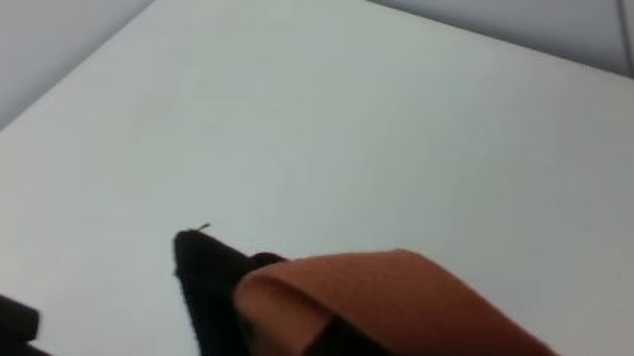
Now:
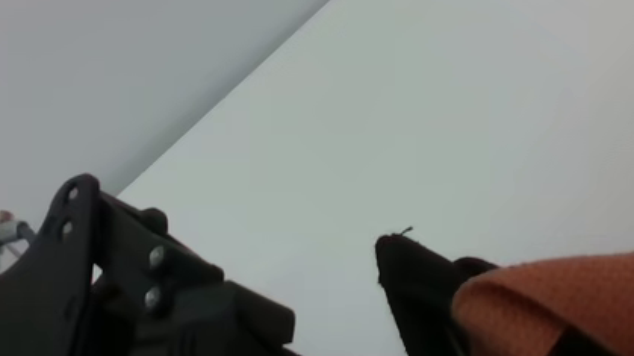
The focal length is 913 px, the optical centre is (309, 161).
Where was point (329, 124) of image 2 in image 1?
[132, 144]
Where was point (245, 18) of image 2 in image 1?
[47, 34]
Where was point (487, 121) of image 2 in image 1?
[286, 143]
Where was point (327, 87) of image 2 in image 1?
[131, 106]
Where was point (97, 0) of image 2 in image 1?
out of view
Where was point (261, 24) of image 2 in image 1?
[64, 41]
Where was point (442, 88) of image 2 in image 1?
[244, 110]
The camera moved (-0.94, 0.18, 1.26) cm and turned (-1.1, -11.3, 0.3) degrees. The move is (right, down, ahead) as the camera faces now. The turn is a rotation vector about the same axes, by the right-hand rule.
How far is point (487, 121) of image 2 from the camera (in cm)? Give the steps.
Match in image 1: (286, 143)
Lens distortion: small
Without the rotation = (286, 143) rotated by (1.1, 11.3, -0.3) degrees = (468, 125)
Disparity in x = 468 - 487 = -19 px
Pixels from centre = 468 - 309 = 159 px
Depth = (focal length * move right - pixels from centre * move ahead) / disparity = (913 * (-0.94) - 159 * 1.26) / (-19) = (-858.22 - 200.34) / (-19) = -1058.56 / (-19) = 55.7 cm
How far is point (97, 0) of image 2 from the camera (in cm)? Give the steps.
Match in image 1: out of view, so can't triangulate
Depth ≈ 68.4 cm
